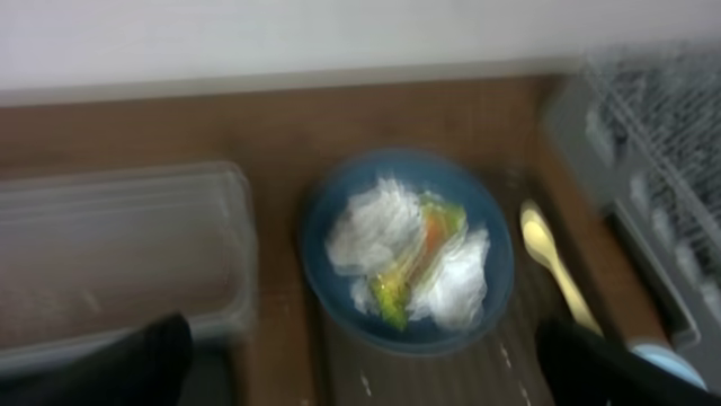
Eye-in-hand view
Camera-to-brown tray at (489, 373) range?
Around 33.9cm.
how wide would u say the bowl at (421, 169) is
Approximately 20.1cm.
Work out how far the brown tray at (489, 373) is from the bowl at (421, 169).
Around 21.1cm, point to point.
